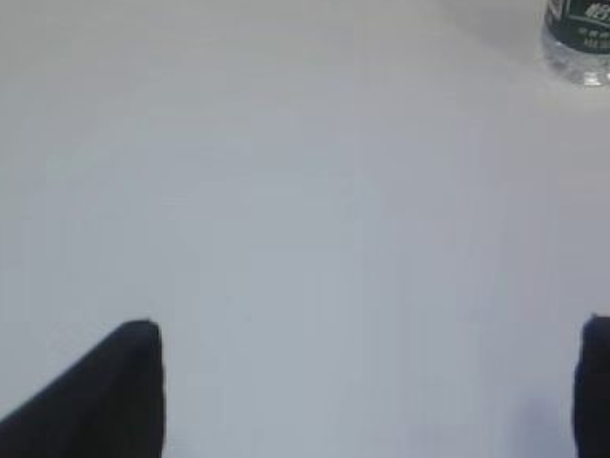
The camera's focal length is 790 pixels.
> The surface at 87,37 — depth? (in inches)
The depth is 19.4 in.
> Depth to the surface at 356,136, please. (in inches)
Roughly 16.7 in.
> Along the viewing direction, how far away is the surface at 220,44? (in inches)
The camera is 18.8 in from the surface at 220,44.
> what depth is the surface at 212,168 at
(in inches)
About 16.7 in.
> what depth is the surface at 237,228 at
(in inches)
Approximately 15.8 in.
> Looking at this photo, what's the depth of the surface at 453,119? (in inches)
About 16.7 in.
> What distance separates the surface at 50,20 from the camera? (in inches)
It's about 19.9 in away.
